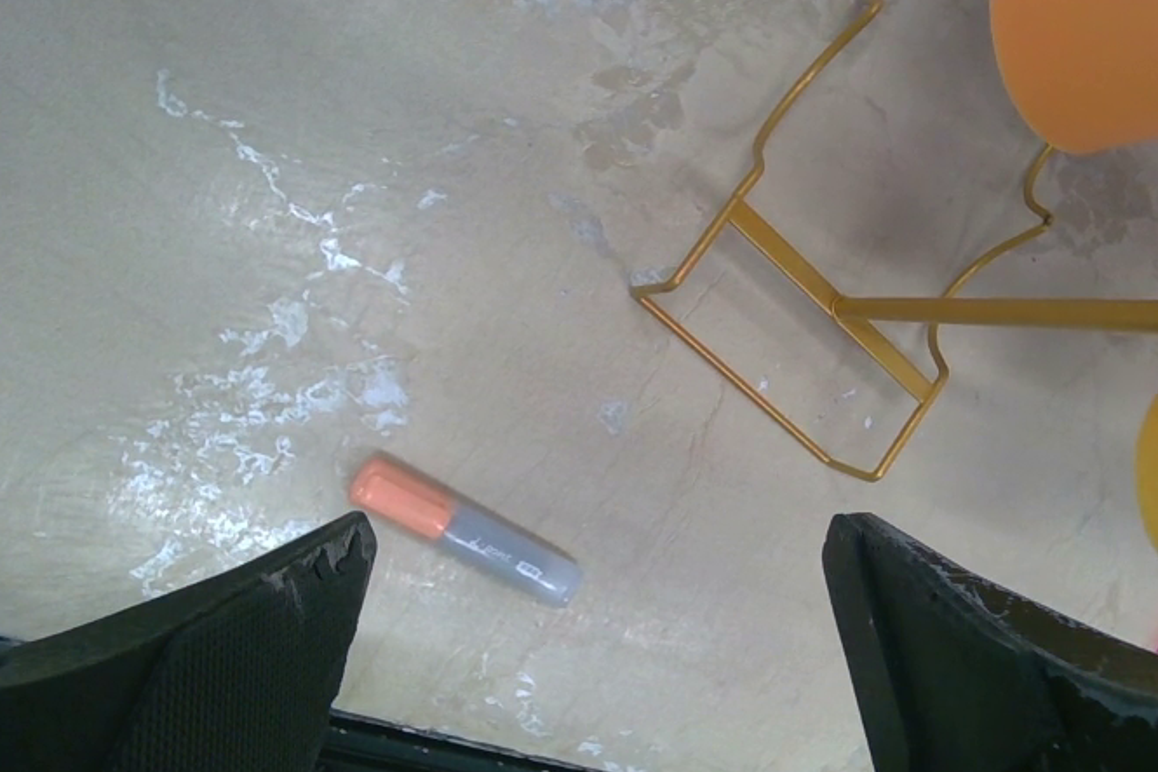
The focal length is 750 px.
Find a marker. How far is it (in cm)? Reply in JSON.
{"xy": [394, 490], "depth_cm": 33.3}
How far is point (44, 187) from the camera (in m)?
0.292
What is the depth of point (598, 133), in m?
0.359
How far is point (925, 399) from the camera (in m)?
0.387
